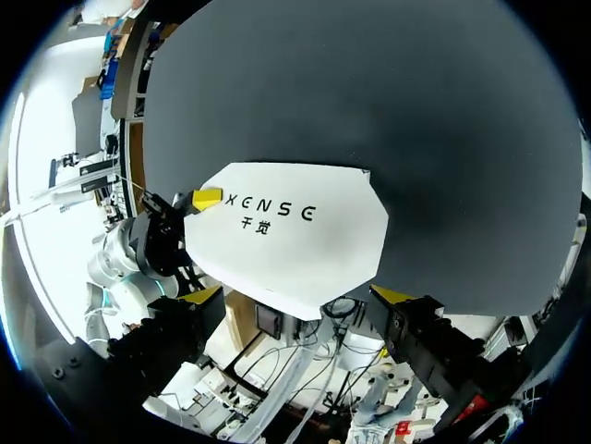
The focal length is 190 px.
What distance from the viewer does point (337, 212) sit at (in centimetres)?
18.1

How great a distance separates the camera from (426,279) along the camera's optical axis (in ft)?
0.719

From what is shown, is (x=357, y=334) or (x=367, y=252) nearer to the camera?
(x=367, y=252)

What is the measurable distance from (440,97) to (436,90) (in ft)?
0.034

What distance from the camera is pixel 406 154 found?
0.192 metres

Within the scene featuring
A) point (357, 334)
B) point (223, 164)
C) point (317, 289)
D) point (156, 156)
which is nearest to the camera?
point (317, 289)

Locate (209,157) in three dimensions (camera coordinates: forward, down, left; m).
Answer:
(0.343, -0.128, 0.176)

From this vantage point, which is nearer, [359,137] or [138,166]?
[359,137]

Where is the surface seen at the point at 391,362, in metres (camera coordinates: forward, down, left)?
(1.192, 1.181, -0.790)

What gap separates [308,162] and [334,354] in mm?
1219

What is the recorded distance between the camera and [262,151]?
28.2 centimetres

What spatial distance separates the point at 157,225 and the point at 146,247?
4.0cm

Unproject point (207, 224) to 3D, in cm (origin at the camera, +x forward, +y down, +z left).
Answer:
(21.8, 0.2, 11.0)

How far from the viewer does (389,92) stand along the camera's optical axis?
0.176m

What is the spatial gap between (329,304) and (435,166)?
3.550 feet

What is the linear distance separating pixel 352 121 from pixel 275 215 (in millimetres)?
148

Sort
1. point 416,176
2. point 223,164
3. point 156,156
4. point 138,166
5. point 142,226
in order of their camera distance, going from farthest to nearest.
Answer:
1. point 138,166
2. point 156,156
3. point 223,164
4. point 142,226
5. point 416,176

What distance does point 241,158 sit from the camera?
1.001 feet

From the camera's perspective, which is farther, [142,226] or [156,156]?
[156,156]

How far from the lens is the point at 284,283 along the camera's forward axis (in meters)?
0.166

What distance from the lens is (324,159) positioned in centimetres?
24.3

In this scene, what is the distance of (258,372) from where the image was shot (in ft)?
7.216

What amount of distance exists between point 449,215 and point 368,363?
44.37 inches
